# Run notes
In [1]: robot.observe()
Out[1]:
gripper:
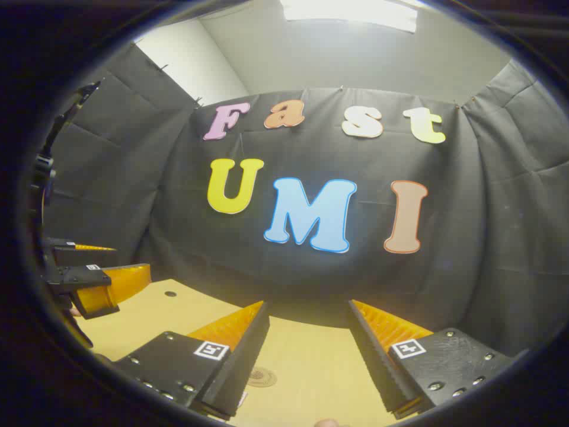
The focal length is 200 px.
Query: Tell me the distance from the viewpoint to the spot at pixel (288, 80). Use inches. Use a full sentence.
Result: From the viewpoint of this photo, the spot at pixel (288, 80) is 67.8 inches away.
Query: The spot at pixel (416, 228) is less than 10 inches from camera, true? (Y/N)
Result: N
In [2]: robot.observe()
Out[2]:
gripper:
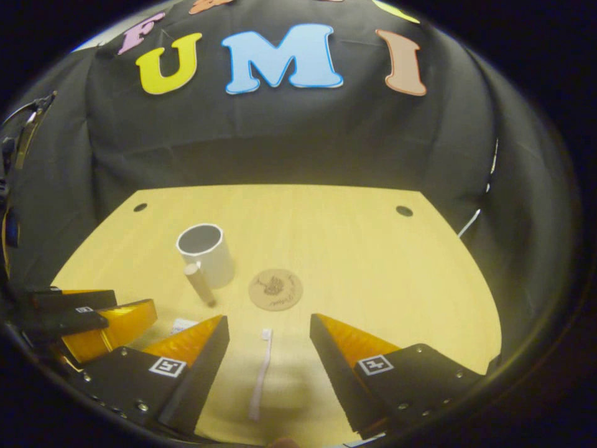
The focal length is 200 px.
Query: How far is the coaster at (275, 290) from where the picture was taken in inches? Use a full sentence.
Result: The distance from the camera to the coaster at (275, 290) is 10.9 inches.
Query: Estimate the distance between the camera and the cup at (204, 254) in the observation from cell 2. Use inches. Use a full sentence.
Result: Seen from the camera, the cup at (204, 254) in the observation from cell 2 lies at a depth of 8.9 inches.
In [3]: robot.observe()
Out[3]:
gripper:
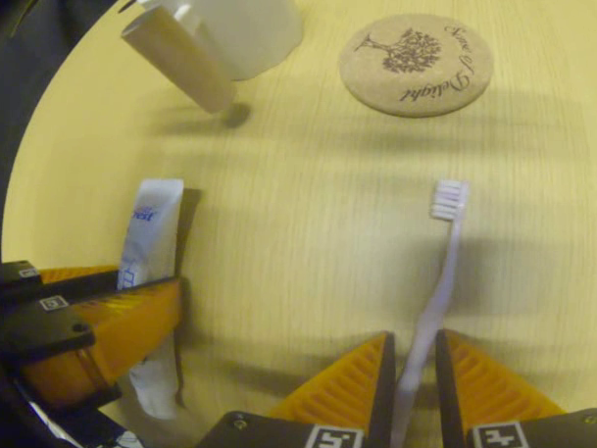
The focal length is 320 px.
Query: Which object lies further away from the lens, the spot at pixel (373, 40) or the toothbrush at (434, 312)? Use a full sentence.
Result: Of the spot at pixel (373, 40) and the toothbrush at (434, 312), the more remote from the camera is the spot at pixel (373, 40).
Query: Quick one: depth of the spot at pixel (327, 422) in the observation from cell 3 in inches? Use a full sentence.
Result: The spot at pixel (327, 422) in the observation from cell 3 sits 3.0 inches from the camera.
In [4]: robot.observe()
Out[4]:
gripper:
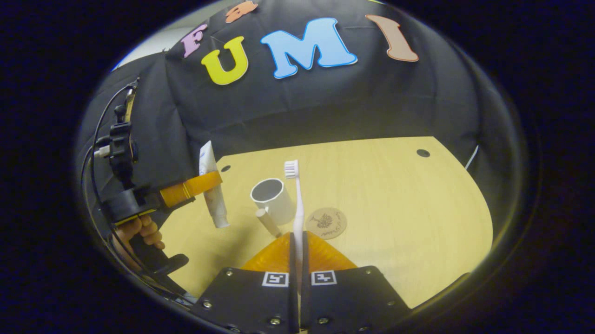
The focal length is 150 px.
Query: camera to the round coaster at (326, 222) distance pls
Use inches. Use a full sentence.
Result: In camera coordinates, the round coaster at (326, 222) has a depth of 10.6 inches.
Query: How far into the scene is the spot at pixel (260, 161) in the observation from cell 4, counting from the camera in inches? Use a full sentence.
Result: The image puts the spot at pixel (260, 161) in the observation from cell 4 at a depth of 24.5 inches.
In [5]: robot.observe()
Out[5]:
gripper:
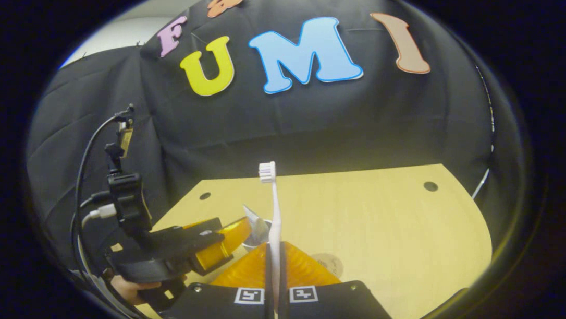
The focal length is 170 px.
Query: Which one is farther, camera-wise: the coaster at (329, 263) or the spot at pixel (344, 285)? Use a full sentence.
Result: Out of the coaster at (329, 263) and the spot at pixel (344, 285), the one further from the camera is the coaster at (329, 263).
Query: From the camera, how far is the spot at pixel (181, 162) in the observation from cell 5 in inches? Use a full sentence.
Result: The estimated depth of the spot at pixel (181, 162) in the observation from cell 5 from the camera is 34.6 inches.
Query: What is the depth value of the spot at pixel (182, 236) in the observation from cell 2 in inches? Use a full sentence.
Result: The camera sees the spot at pixel (182, 236) in the observation from cell 2 at a depth of 9.9 inches.
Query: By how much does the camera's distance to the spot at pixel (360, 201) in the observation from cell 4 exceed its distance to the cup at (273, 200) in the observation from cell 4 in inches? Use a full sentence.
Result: The difference in camera distance, the spot at pixel (360, 201) in the observation from cell 4 minus the cup at (273, 200) in the observation from cell 4, is 2.1 inches.
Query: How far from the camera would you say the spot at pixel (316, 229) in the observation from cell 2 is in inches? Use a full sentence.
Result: As far as I can tell, the spot at pixel (316, 229) in the observation from cell 2 is 16.8 inches from the camera.
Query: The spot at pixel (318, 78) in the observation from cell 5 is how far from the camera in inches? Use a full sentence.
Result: The z-distance from the camera to the spot at pixel (318, 78) in the observation from cell 5 is 18.7 inches.
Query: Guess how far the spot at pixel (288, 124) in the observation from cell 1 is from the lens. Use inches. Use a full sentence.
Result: From the lens, the spot at pixel (288, 124) in the observation from cell 1 is about 34.0 inches away.
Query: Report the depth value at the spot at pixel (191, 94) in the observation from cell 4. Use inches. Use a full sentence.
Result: From where the picture was taken, the spot at pixel (191, 94) in the observation from cell 4 is about 24.8 inches away.
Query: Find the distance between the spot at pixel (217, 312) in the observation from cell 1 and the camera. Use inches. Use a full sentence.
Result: The spot at pixel (217, 312) in the observation from cell 1 has a depth from the camera of 23.9 inches.
